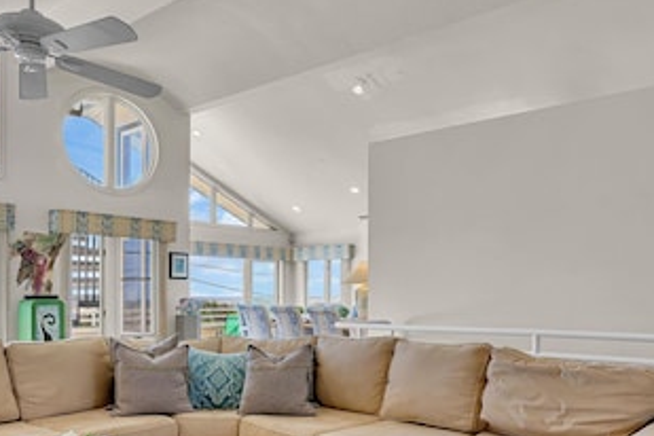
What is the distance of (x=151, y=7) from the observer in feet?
16.4

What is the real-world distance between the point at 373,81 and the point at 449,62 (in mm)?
992

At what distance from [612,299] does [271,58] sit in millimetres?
3833

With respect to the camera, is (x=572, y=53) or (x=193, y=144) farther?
(x=193, y=144)

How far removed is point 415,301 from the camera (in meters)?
5.60

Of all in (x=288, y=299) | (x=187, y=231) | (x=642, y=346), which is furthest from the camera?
(x=288, y=299)

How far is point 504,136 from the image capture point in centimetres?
523

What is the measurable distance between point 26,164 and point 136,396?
401cm

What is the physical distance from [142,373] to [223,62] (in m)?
4.07

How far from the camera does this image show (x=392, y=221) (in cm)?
586

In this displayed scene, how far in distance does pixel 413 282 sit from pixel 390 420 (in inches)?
99.5

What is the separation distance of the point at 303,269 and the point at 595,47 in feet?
25.5

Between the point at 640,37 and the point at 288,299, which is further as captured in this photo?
the point at 288,299

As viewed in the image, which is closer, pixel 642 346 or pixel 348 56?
pixel 642 346

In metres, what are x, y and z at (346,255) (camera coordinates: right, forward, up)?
(0.35, 11.25, -0.71)

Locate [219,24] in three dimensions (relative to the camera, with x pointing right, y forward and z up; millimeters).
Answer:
(-1022, 6093, 1798)

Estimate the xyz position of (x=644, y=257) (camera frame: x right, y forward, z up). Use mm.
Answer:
(2270, 4422, -296)

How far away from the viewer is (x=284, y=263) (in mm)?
12212

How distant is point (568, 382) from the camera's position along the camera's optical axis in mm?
2653

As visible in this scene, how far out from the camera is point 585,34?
17.8ft

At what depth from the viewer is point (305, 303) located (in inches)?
487

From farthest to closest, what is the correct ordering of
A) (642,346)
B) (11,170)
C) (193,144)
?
(193,144)
(11,170)
(642,346)

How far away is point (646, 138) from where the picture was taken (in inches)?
177
